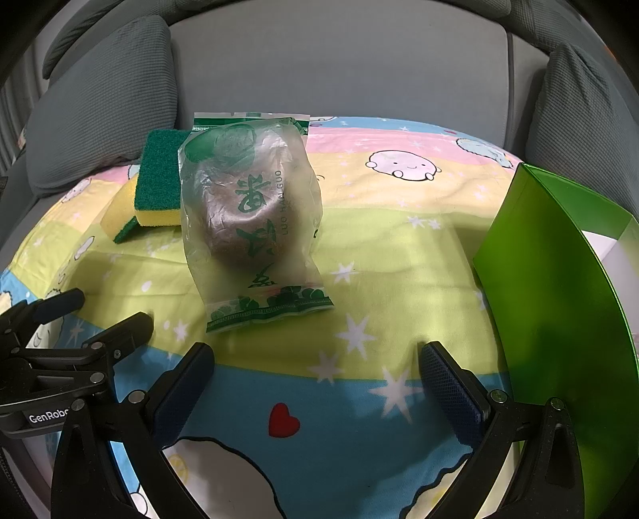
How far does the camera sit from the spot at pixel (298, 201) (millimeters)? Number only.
102
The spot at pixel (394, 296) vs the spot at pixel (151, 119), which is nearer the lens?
spot at pixel (394, 296)
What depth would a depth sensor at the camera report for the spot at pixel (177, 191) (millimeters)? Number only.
121
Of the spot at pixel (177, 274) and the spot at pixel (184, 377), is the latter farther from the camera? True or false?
false
